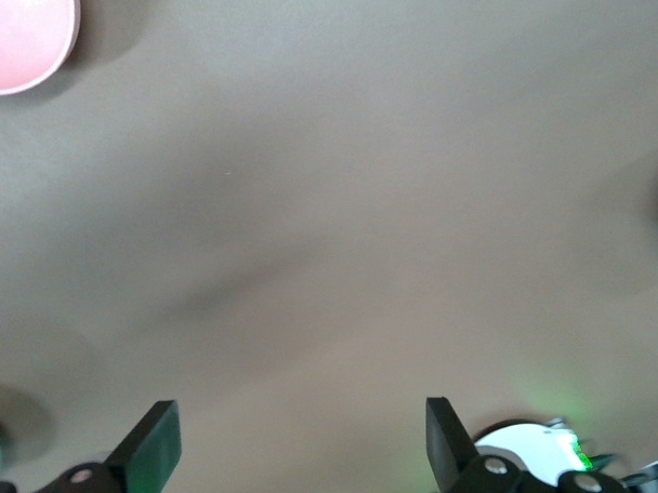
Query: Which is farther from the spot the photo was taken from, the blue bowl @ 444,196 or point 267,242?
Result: blue bowl not found
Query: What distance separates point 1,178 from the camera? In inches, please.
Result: 14.2 inches
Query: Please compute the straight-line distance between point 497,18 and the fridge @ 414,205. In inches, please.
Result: fridge not visible
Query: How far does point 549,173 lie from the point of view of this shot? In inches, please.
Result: 16.4 inches
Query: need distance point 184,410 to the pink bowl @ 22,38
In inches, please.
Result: 15.8 inches
